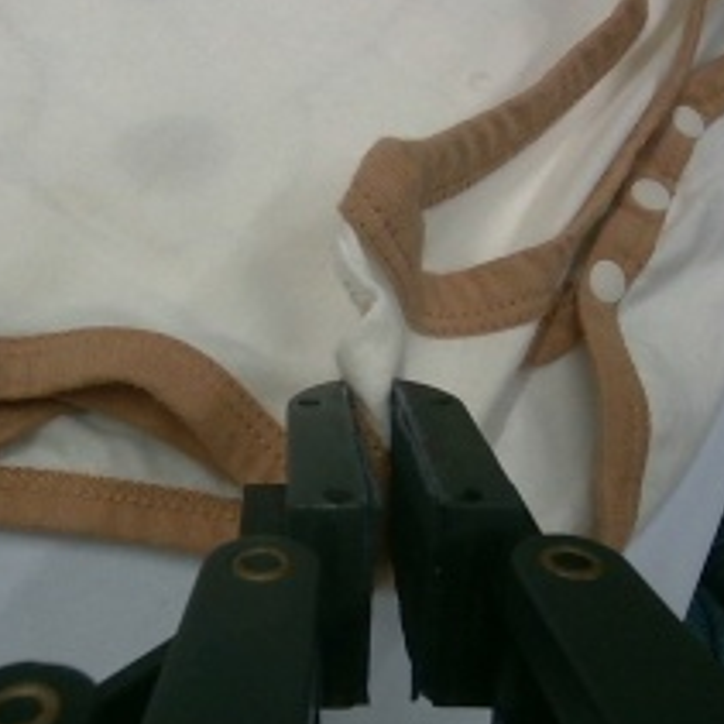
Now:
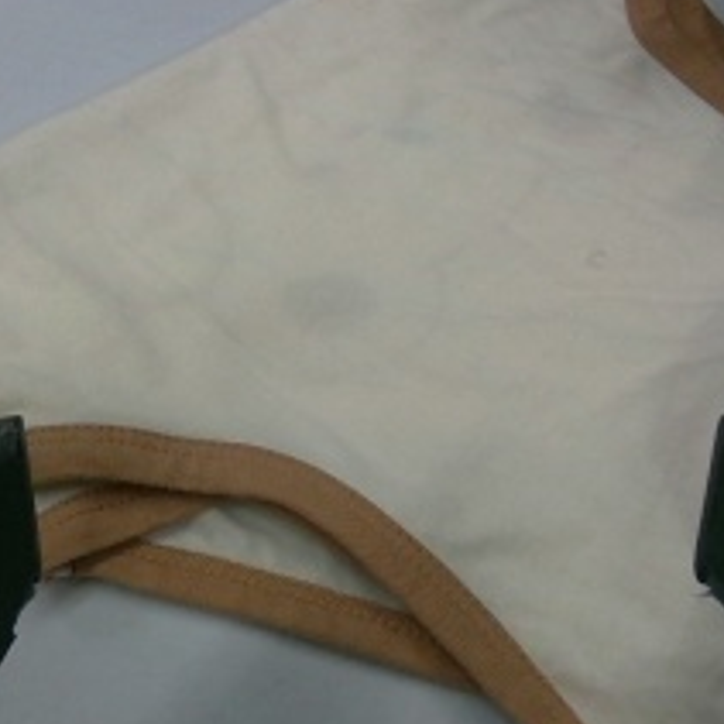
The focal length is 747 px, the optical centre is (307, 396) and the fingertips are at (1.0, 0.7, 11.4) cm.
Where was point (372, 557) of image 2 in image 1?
[234, 440]
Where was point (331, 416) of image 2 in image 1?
[186, 291]
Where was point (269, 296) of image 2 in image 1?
[98, 150]
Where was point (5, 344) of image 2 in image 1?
out of view
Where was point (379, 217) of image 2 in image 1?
[226, 43]
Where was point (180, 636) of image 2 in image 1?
[39, 569]
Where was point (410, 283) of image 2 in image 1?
[268, 122]
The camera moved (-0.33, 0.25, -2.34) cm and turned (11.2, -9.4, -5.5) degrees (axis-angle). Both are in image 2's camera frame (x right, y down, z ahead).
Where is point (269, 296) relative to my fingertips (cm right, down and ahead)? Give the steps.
Match in image 1: (98, 150)
Lens distortion: small
With the camera's turn undone = (98, 150) rotated by (-11.2, 9.4, 5.5) degrees = (248, 297)
Parallax in x = 248 - 269 = -21 px
Pixels from centre = 248 - 307 = -59 px
Depth = (focal length · move right - pixels from centre · move ahead) / parallax = (747 · (-0.33) - (-59) · (-2.34)) / (-21) = (-246.51 - 138.06) / (-21) = -384.57 / (-21) = 18.3 cm
Right of the camera = (x - centre x) · depth / focal length = (269 - 307) · 18.3 / 747 = -0.9 cm
Down from the camera = (y - centre y) · depth / focal length = (296 - 396) · 18.3 / 747 = -2.4 cm
From the fingertips = (right, down, depth) - fingertips = (-0.9, -2.4, 18.3) - (1.0, 0.7, 11.4) = (-1.9, -3.1, 6.9) cm
Between the fingers? no
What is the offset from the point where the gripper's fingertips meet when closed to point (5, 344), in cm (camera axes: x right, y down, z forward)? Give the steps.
Match in image 1: out of view, so can't triangulate
Estimated depth ≈ 17.0 cm
Right of the camera = (x - centre x) · depth / focal length = (5 - 307) · 17.0 / 747 = -6.9 cm
Down from the camera = (y - centre y) · depth / focal length = (344 - 396) · 17.0 / 747 = -1.2 cm
From the fingertips = (right, down, depth) - fingertips = (-6.9, -1.2, 17.0) - (1.0, 0.7, 11.4) = (-7.9, -1.9, 5.6) cm
Between the fingers? no
